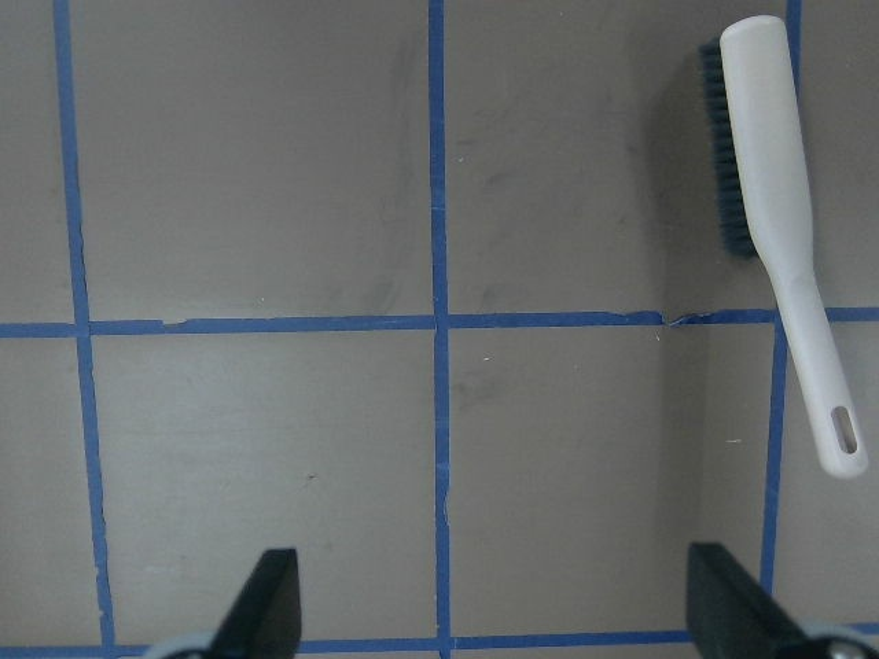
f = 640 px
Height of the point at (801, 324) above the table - 6.9cm.
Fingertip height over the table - 28.5cm.
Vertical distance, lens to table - 43.5cm.
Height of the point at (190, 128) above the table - 0.0cm.
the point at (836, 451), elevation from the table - 8.9cm.
